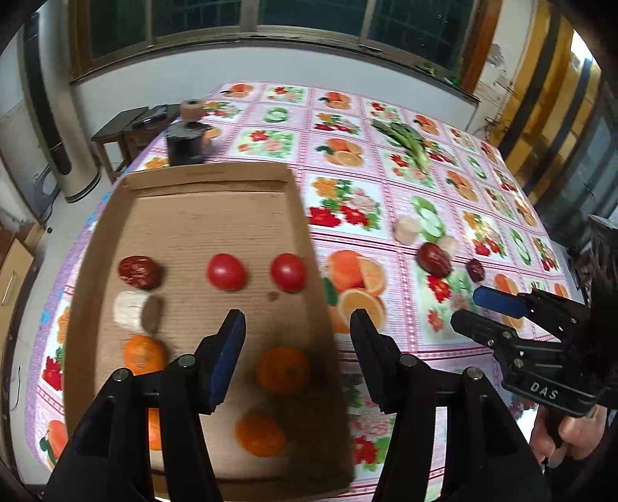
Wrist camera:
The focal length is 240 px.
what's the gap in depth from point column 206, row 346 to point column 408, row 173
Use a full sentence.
The difference in camera distance, point column 408, row 173 minus point column 206, row 346, is 264 millimetres.

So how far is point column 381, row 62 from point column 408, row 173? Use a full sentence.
The estimated distance from point column 408, row 173 to point column 381, row 62 is 1057 millimetres.

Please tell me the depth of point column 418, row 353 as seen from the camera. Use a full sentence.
Along the camera's viewing axis, point column 418, row 353 is 186 millimetres out.

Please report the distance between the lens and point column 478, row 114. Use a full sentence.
Point column 478, row 114 sits 976 millimetres from the camera.

